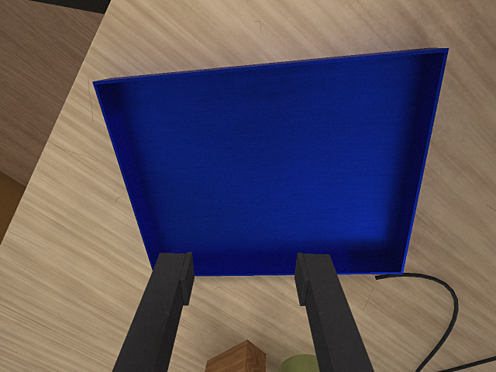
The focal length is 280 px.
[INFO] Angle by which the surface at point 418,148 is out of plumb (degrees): 0
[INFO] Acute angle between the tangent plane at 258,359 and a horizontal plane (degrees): 90
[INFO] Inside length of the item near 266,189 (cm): 23
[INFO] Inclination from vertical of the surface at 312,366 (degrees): 3
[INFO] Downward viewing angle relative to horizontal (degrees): 63
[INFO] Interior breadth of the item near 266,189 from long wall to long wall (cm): 18
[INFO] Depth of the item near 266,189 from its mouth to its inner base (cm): 2
